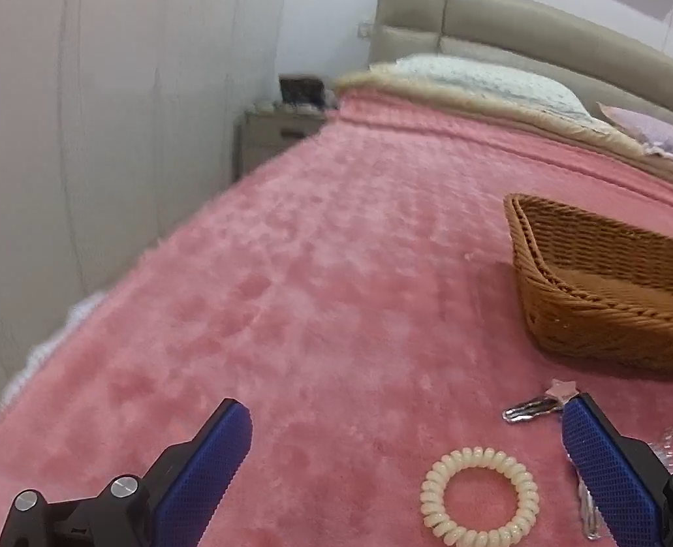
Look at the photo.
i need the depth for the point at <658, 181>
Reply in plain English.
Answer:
96.0 centimeters or so.
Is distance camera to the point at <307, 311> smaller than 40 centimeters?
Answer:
Yes.
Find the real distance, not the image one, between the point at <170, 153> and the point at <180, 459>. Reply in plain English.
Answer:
approx 141.4 centimeters
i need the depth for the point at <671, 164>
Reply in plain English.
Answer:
Roughly 96.4 centimeters from the viewpoint.
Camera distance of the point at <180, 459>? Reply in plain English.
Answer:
About 8.0 centimeters.
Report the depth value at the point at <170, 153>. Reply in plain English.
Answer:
Roughly 129.4 centimeters from the viewpoint.
